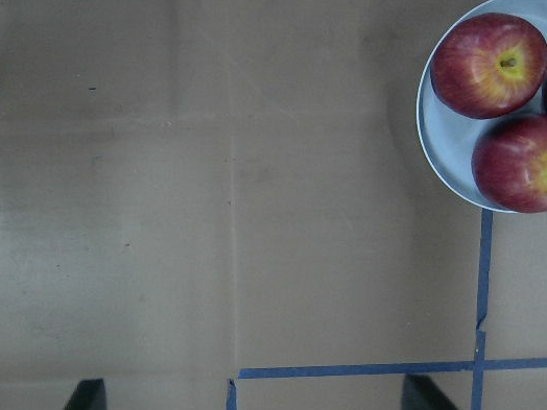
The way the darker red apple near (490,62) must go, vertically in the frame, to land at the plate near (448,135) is down.
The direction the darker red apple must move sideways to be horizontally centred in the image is left.
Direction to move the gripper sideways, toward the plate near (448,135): right.
